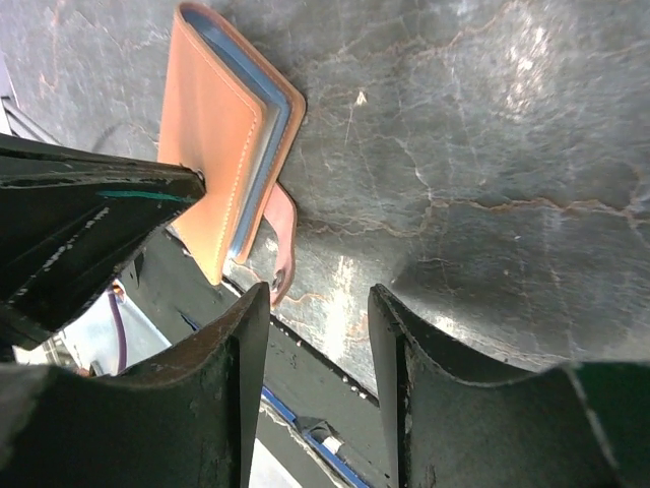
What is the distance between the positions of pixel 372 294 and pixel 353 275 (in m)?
0.033

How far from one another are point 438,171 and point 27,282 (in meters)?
0.140

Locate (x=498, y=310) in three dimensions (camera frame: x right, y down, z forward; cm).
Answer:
(5.5, 2.0, 12.5)

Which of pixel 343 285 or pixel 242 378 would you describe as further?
pixel 343 285

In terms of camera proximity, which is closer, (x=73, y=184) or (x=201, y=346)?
(x=201, y=346)

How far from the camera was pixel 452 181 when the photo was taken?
12.2 centimetres

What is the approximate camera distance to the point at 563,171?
0.327ft

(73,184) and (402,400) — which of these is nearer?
(402,400)

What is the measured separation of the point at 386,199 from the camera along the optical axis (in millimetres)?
141

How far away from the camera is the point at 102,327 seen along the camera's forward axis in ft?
1.815

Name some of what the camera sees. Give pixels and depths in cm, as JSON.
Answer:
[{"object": "blue-lined pocket", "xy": [272, 107], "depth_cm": 14.0}]

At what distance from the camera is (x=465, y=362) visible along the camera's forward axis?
77 millimetres

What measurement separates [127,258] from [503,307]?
140 mm

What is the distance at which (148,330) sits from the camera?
1.277 feet

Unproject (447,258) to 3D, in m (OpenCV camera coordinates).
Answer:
(0.041, 0.004, 0.132)

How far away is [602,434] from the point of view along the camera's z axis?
3.1cm

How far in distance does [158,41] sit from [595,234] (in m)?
0.222

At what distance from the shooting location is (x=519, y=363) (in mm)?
126
